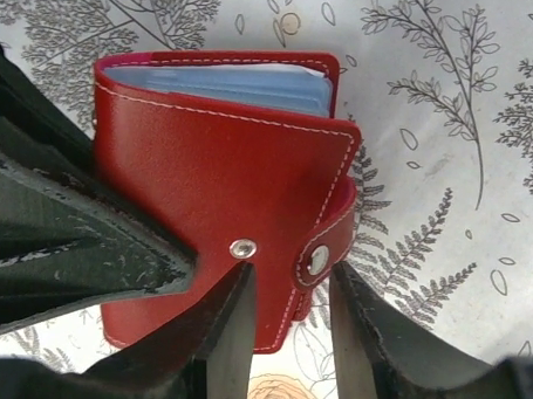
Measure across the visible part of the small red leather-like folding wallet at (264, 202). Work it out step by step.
Actual size ≈ 6.8 cm
Edges: (136, 202), (354, 202)
Size in pixels = 354 − 136 = 218 px
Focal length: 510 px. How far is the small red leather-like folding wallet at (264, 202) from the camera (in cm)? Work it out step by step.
Depth = focal length × actual size ÷ size in pixels = 510 × 6.8 ÷ 218 = 15.9 cm
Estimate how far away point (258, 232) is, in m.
0.164
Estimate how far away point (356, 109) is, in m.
0.180
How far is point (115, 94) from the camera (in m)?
0.132
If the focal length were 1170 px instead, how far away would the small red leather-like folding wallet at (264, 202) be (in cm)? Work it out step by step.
Depth = focal length × actual size ÷ size in pixels = 1170 × 6.8 ÷ 218 = 36.5 cm
